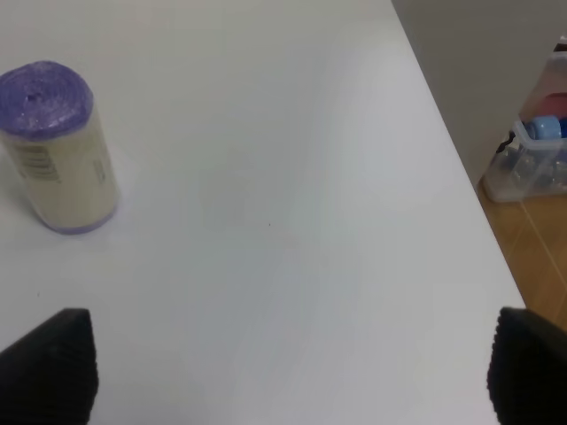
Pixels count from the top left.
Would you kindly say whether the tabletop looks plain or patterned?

Plain, with no pattern

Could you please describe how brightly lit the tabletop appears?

Fairly bright and evenly lit

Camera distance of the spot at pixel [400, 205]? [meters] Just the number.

0.444

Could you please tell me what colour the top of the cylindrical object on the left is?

Purple

